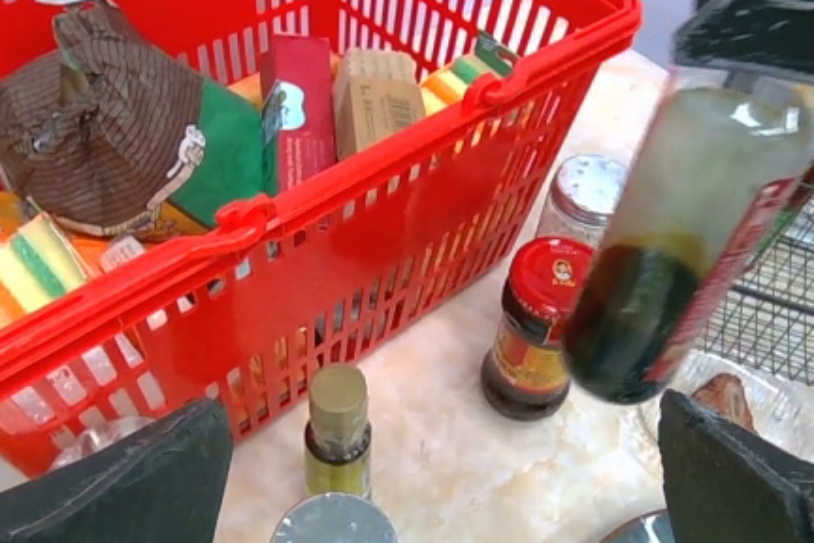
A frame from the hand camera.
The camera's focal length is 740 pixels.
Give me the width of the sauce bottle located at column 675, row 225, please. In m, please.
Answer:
approx. 0.06 meters
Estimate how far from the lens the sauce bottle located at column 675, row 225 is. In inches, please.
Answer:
approx. 12 inches
